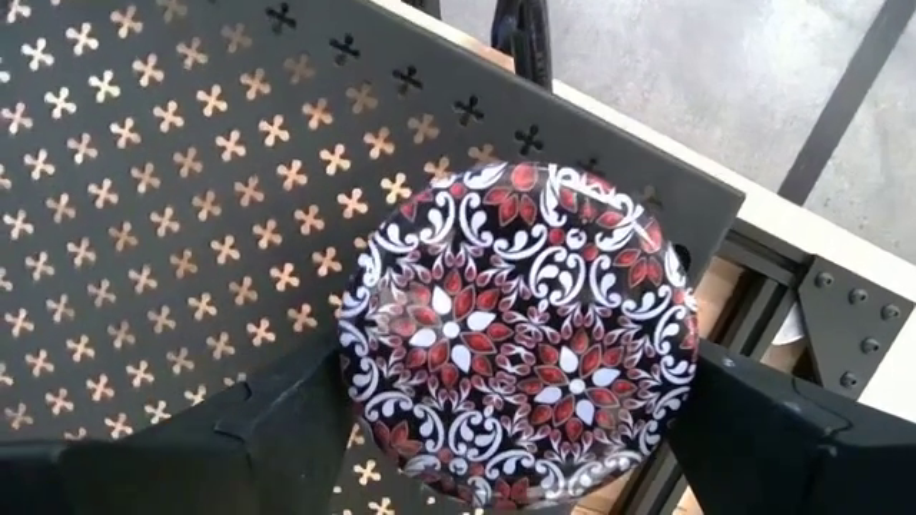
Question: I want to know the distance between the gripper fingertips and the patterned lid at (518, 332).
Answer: Approximately 0.034 metres.

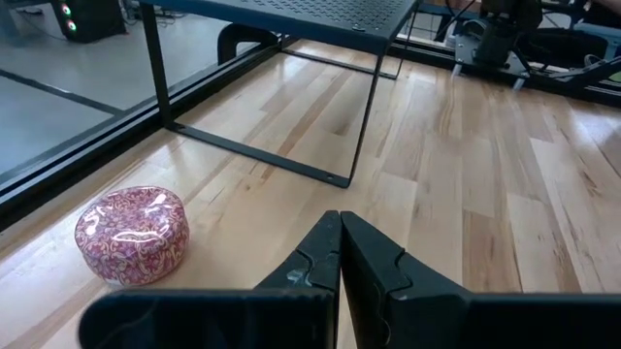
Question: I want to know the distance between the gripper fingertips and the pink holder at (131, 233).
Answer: Approximately 0.142 metres.

